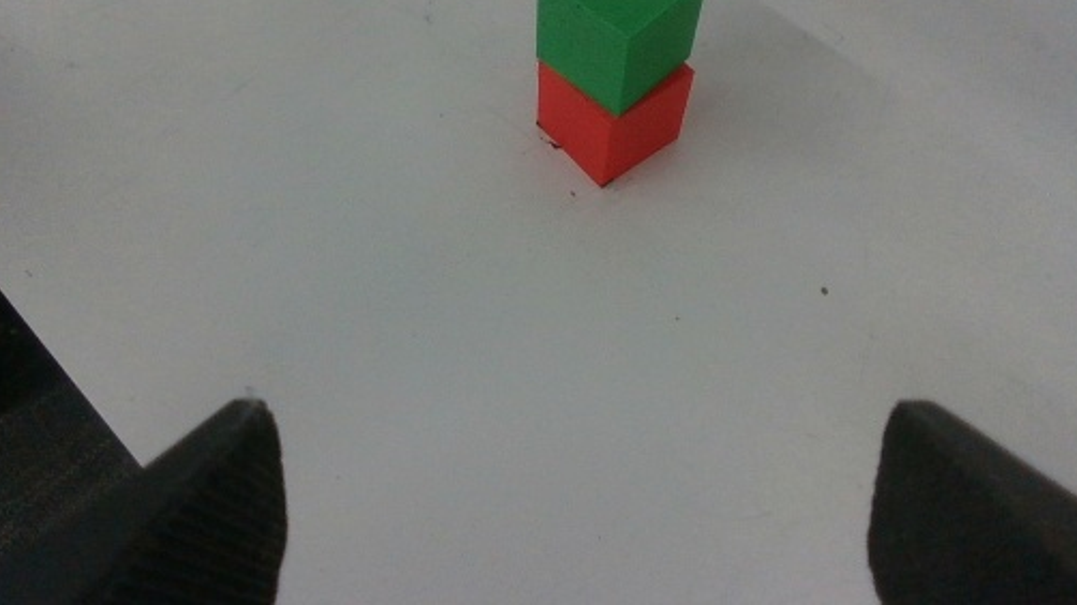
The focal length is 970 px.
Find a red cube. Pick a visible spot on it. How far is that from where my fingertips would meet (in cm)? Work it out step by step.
Where the fingertips would meet: pixel (580, 475), depth: about 11.9 cm
Red cube: pixel (608, 142), depth: about 43.4 cm
Forward = object depth - fingertip depth = 43.4 - 11.9 = 31.5 cm
Right of the fingertips: about 3.0 cm
Down from the fingertips: about -6.5 cm
Total distance = sqrt(forward^2 + right^2 + down^2) = sqrt(31.5^2 + 3.0^2 + (-6.5)^2) = 32.3 cm
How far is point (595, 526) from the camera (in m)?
0.382
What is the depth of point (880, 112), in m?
0.489
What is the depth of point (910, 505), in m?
0.108
